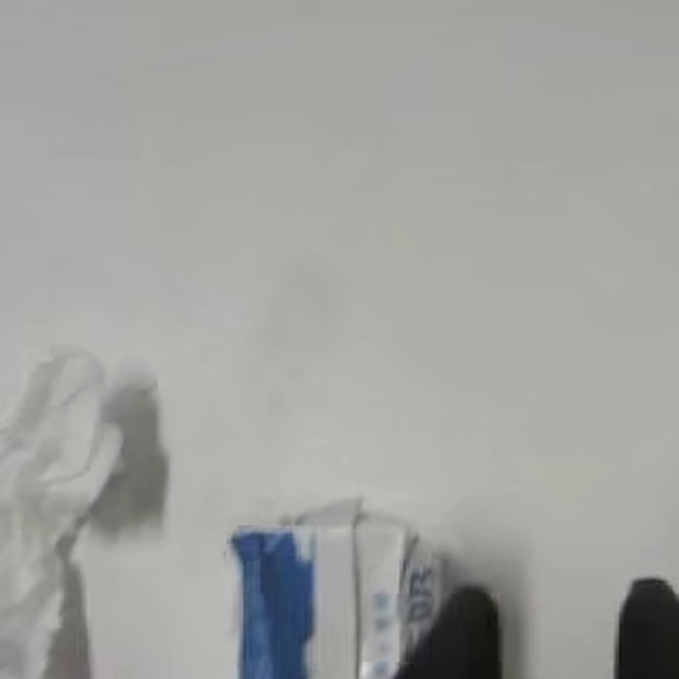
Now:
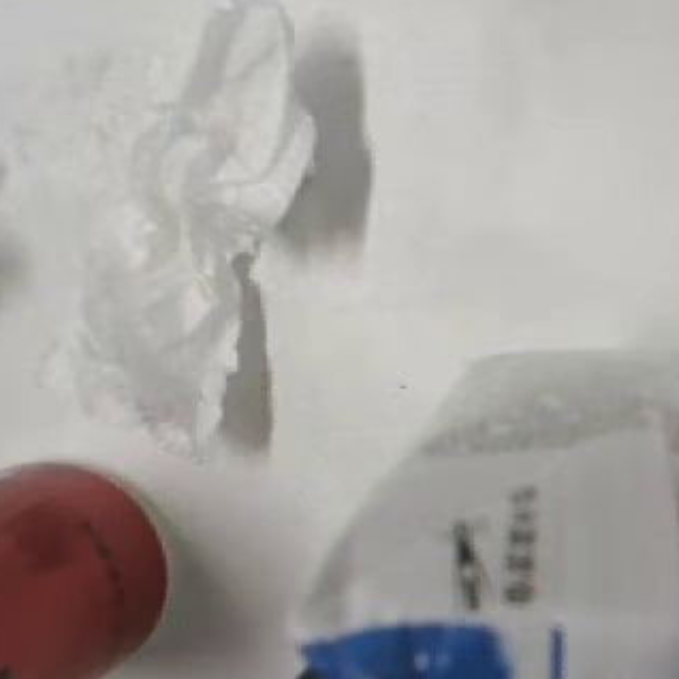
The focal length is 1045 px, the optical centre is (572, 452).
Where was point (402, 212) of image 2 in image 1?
[194, 493]
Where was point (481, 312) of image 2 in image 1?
hidden
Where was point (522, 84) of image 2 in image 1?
[279, 393]
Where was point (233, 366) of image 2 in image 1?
[57, 626]
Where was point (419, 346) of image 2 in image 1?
[213, 594]
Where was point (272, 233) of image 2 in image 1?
[89, 515]
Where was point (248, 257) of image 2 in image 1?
[70, 538]
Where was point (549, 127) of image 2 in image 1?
[303, 420]
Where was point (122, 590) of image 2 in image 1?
out of view
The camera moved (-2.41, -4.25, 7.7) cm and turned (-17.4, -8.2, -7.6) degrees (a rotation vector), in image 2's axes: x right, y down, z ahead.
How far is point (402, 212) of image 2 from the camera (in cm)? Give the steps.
Same point in image 1: (194, 493)
Lens distortion: small
Corrected for the turn = (194, 493) rotated by (17.4, 8.2, 7.6) degrees = (364, 133)
Shift in y = 133 - 212 = -79 px
Pixels from centre = 133 - 452 = -319 px
Depth = (focal length × move down - pixels from centre × move ahead) / shift = (1045 × (-4.25) - (-319) × 7.7) / (-79) = (-4441.25 - (-2456.3)) / (-79) = -1984.95 / (-79) = 25.1 cm
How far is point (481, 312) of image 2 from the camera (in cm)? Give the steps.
Same point in image 1: hidden, so can't triangulate
Depth by eye ≈ 24.9 cm
